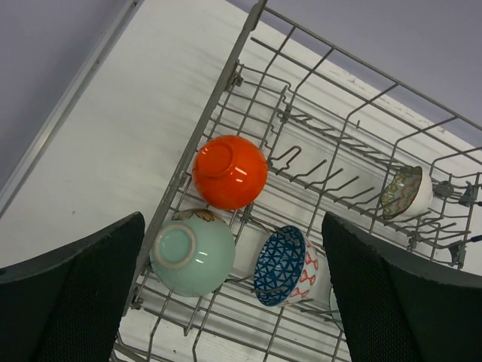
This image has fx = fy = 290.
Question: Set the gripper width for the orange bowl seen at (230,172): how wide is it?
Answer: 9.9 cm

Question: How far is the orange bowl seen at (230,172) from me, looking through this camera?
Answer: 37.8 cm

